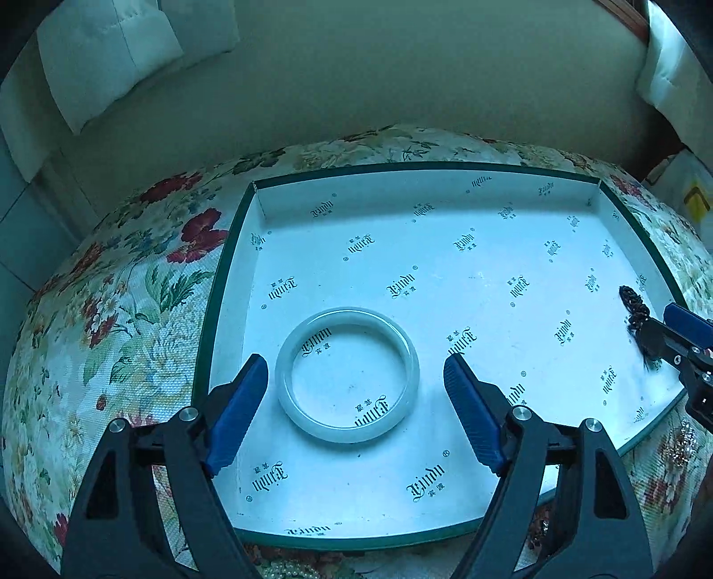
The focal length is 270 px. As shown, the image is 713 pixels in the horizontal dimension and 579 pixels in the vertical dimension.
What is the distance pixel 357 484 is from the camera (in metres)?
0.100

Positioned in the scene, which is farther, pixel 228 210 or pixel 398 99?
pixel 398 99

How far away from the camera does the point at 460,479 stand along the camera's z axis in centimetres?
9.6

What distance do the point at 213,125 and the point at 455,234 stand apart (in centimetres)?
37.3

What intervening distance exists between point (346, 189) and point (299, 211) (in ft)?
0.132

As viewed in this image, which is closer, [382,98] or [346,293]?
[346,293]

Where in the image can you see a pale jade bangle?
(348, 375)

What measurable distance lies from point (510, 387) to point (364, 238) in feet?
0.430

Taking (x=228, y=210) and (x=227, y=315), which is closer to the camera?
(x=227, y=315)

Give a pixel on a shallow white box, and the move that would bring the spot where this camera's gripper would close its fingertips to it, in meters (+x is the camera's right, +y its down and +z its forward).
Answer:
[446,205], offset (0.071, -0.100, 0.072)

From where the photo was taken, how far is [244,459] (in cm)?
10.7

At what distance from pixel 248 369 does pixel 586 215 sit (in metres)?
0.307

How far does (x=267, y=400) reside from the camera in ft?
0.410

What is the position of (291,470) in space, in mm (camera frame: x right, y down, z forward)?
(-30, 84, 104)

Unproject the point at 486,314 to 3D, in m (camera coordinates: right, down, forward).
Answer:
(0.075, 0.015, 0.146)

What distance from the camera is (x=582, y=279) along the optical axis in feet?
0.505

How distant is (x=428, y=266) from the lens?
0.169 m

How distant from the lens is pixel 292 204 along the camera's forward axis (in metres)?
0.199

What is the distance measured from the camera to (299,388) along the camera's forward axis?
5.07 inches
